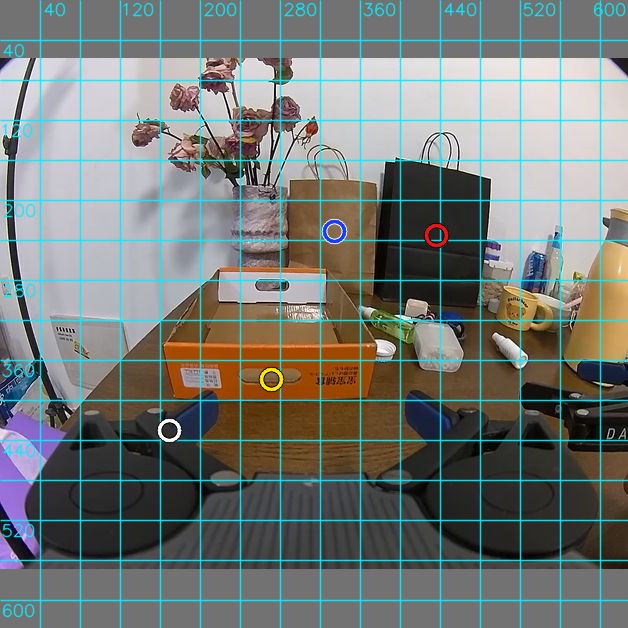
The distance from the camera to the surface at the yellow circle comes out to 30.0 cm.
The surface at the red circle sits 60.4 cm from the camera.
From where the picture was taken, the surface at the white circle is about 7.7 cm away.
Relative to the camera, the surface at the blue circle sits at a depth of 65.5 cm.
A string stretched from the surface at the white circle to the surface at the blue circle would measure 63.3 cm.
